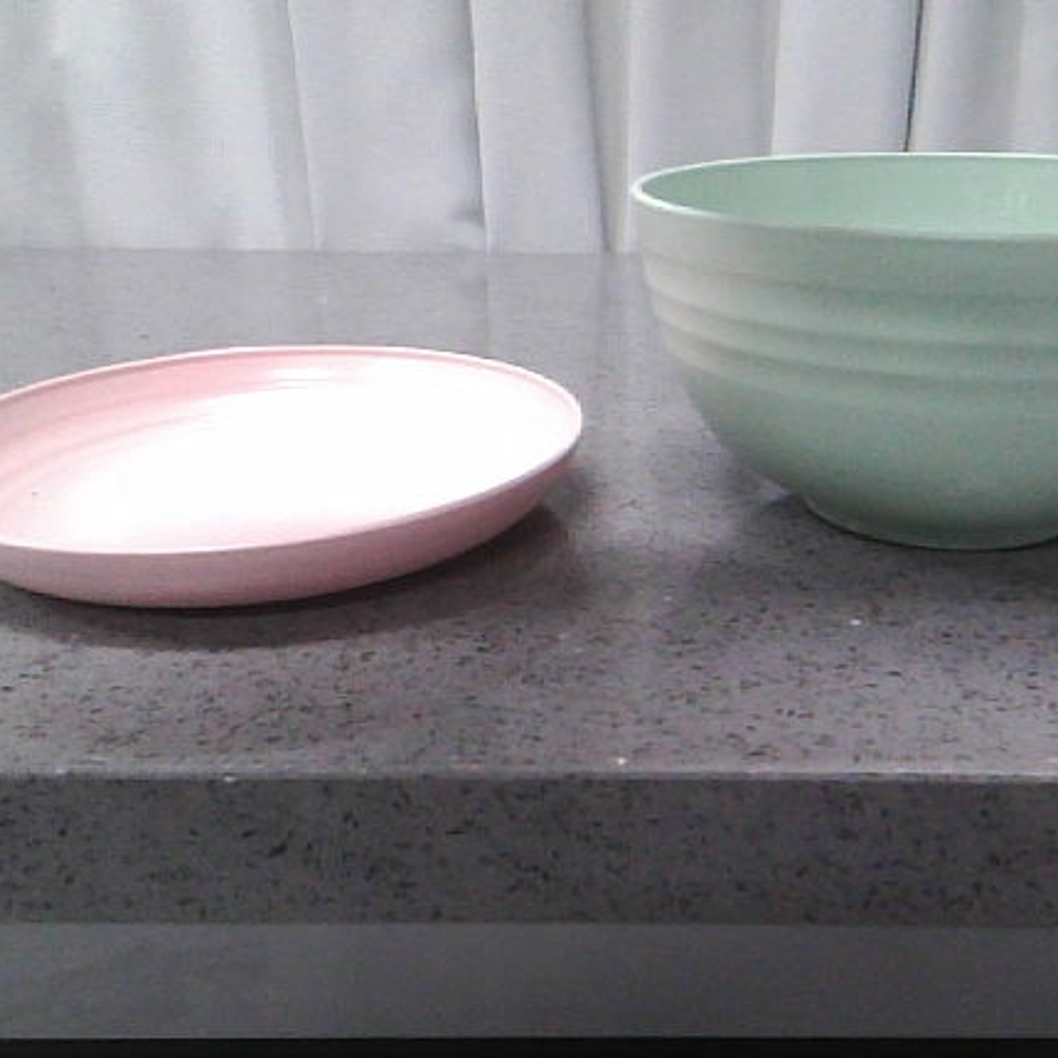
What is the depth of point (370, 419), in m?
0.453
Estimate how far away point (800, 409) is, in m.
0.307
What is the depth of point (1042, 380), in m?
0.281
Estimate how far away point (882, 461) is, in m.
0.305
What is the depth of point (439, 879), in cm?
26.0
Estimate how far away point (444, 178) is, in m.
0.817
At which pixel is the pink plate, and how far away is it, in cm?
(79, 488), 39.4 cm
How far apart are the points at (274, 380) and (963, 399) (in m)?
0.277
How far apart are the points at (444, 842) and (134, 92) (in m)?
0.731
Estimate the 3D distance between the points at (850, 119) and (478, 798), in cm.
67.0
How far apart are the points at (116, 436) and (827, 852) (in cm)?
30.3
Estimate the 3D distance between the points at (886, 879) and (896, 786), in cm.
2.4
